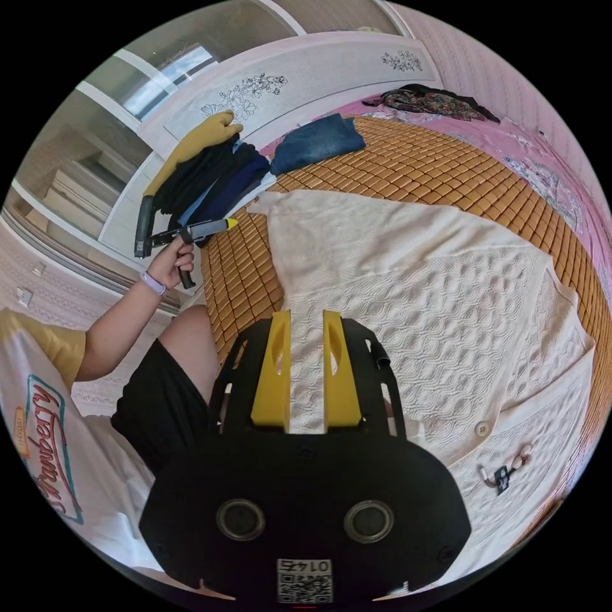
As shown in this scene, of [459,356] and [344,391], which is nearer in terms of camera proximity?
[344,391]

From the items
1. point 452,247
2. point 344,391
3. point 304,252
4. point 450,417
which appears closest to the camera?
point 344,391

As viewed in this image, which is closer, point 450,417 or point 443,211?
point 450,417

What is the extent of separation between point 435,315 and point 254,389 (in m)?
0.211

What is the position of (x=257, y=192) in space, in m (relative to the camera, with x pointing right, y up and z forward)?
(-0.139, 0.340, 0.423)

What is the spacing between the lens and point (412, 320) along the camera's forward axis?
0.623 feet

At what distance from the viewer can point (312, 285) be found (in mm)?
257

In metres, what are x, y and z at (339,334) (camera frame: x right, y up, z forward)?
(0.018, -0.011, 0.095)

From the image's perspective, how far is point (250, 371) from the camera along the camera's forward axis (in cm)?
7.5

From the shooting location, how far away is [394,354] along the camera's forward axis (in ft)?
0.616

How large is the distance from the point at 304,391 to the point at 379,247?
0.225 meters

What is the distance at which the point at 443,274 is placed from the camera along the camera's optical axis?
0.189 metres

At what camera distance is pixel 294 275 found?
273 mm

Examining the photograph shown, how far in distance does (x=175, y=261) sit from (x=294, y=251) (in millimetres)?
243

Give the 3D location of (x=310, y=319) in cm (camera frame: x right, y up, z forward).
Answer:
(0.6, -0.8, 24.4)

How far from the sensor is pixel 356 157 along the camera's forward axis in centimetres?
33.1

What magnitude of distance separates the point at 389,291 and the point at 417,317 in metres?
0.047

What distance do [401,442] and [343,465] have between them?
0.021 metres

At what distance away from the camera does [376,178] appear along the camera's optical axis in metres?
0.283

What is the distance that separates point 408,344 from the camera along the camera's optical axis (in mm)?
185

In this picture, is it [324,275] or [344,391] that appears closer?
[344,391]

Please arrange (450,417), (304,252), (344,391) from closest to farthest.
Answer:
1. (344,391)
2. (450,417)
3. (304,252)

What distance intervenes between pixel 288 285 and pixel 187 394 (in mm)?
291
